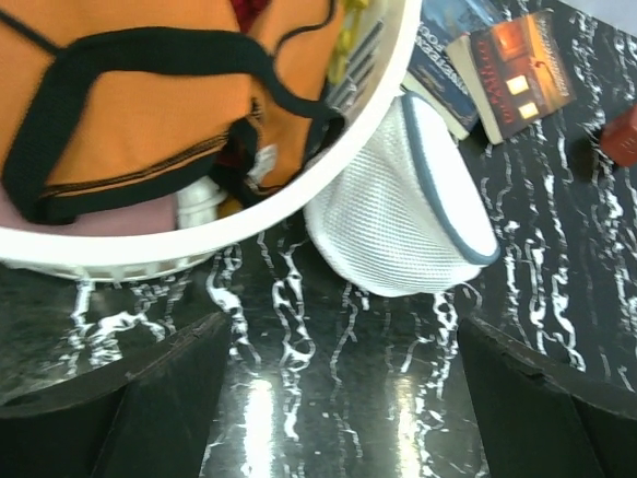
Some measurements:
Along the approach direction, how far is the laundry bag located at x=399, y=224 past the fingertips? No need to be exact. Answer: 0.16 m
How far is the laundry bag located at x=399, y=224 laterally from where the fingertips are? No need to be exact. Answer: 0.04 m to the right
